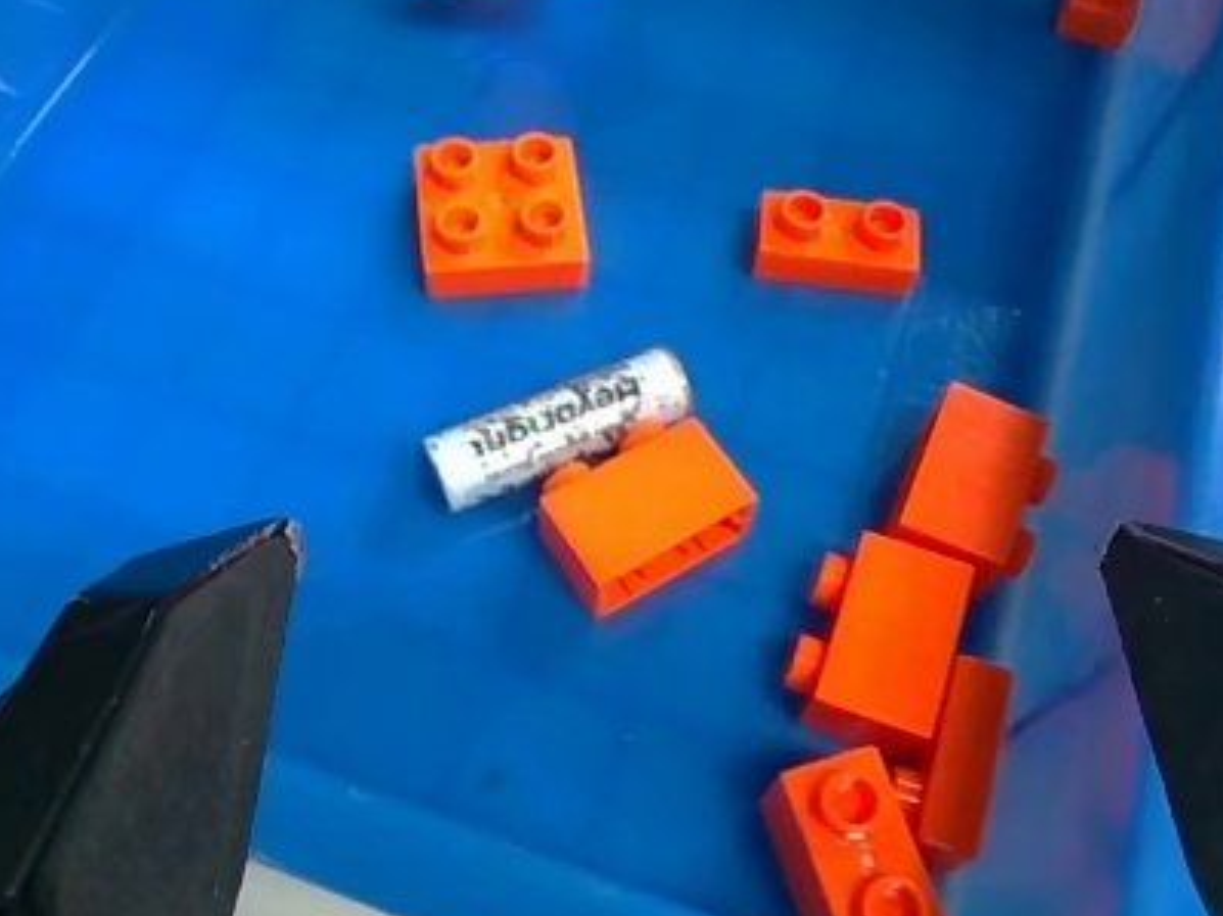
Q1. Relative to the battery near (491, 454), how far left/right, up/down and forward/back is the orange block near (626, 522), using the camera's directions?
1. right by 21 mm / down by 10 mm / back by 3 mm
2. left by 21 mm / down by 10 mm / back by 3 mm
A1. 1.

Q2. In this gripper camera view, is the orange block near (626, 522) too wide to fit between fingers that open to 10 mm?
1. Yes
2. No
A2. 1.

